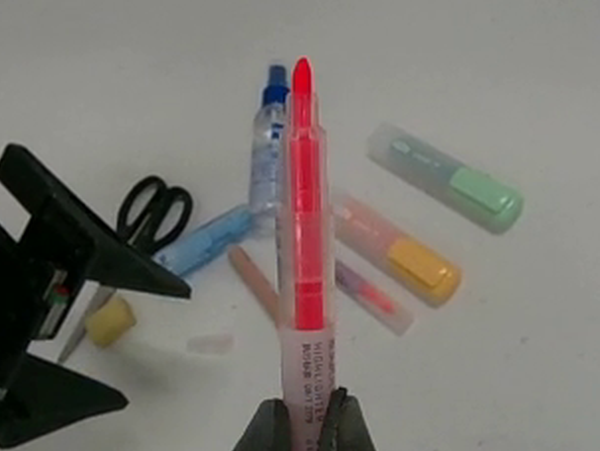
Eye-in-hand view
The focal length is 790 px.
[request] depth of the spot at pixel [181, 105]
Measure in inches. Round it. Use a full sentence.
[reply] Relative to the camera, the spot at pixel [181, 105] sits at a depth of 25 inches.
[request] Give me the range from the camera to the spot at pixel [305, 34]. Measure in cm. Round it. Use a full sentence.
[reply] From the lens, the spot at pixel [305, 34] is about 62 centimetres away.
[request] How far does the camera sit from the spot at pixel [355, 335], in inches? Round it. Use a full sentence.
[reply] The spot at pixel [355, 335] lies at roughly 19 inches from the camera.
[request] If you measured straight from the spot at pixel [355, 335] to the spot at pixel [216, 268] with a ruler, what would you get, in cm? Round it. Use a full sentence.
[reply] In the real scene, the spot at pixel [355, 335] and the spot at pixel [216, 268] are separated by 12 centimetres, point to point.
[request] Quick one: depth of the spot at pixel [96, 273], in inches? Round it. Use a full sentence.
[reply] From the viewpoint of this photo, the spot at pixel [96, 273] is 15 inches away.
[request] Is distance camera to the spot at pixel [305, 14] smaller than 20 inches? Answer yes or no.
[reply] no
